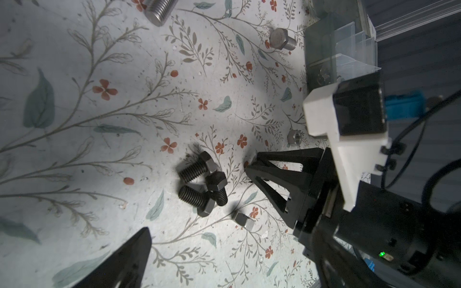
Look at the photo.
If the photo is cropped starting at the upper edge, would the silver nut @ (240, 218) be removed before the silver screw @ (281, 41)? no
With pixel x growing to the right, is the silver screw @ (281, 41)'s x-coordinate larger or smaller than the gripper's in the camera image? larger
